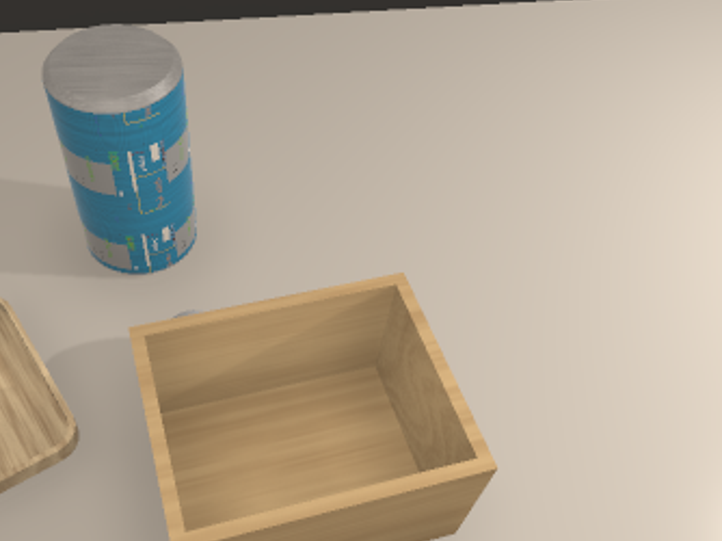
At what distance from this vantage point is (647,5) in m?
0.661

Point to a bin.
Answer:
[305, 433]

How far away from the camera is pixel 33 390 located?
0.356 meters

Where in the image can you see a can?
(124, 143)

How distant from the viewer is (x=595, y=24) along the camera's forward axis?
0.635 metres

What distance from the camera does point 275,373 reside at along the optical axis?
14.34 inches

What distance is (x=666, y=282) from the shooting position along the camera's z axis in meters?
0.461

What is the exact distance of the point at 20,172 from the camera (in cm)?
45.8

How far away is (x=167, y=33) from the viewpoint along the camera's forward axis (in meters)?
0.569

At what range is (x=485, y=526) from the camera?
34.5 centimetres
